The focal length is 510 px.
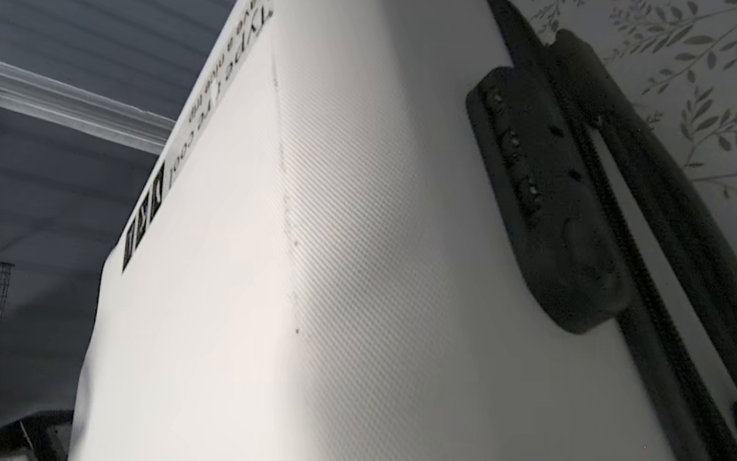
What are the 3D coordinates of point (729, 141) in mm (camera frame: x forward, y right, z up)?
(249, 177, 41)

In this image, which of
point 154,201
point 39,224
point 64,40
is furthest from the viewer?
point 39,224

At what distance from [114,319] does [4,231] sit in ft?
1.842

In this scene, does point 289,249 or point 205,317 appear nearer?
point 289,249

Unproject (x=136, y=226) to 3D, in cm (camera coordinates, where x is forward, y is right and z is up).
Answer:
(29.7, -13.4, 0.2)

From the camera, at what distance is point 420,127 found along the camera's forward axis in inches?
5.31

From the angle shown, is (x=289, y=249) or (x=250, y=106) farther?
(x=250, y=106)

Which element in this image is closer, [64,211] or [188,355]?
[188,355]

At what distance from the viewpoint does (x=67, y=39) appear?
2.065 feet

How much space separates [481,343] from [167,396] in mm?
141

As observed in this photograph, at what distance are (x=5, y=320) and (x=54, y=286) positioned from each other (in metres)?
0.072

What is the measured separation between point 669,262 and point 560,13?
0.793 ft

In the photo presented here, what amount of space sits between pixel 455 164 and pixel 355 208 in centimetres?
2.9

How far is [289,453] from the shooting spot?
0.385 feet

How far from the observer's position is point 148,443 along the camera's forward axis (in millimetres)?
208

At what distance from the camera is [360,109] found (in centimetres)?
13.9

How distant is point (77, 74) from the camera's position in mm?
725

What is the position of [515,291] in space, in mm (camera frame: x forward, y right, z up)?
(121, 35, -14)

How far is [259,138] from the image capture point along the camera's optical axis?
0.166 meters

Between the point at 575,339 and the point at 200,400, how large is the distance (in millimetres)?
119

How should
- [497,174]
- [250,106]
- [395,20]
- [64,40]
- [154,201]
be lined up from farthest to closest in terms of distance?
[64,40], [154,201], [250,106], [395,20], [497,174]

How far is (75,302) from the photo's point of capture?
2.508ft

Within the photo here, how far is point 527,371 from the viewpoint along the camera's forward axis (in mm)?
112
